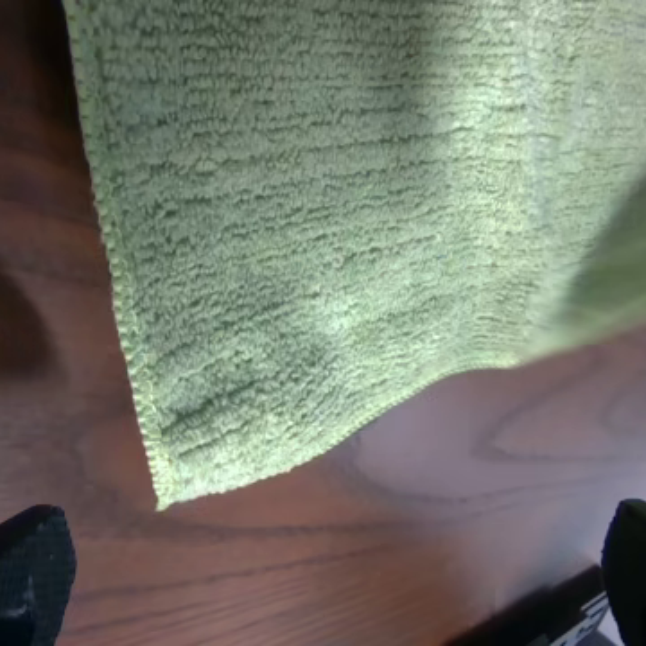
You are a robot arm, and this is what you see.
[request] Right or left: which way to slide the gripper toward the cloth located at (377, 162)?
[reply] Right.
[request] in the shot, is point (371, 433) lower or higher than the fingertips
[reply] Higher.
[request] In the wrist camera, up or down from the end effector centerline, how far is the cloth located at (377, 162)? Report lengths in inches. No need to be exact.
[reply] 2in up.
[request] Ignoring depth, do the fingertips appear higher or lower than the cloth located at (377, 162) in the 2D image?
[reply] Lower.
